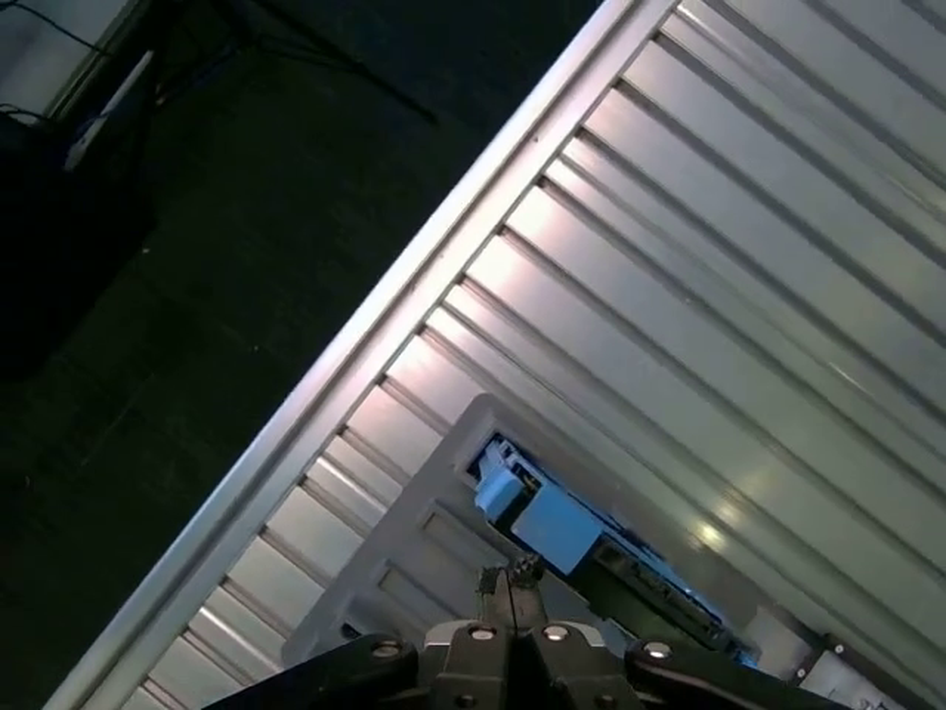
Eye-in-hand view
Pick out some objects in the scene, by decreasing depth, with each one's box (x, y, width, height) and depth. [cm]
1. black tripod: [210, 0, 226, 123], 114.3 cm
2. gray plastic tray: [282, 395, 404, 271], 35.1 cm
3. blue and black device: [470, 435, 285, 231], 20.8 cm

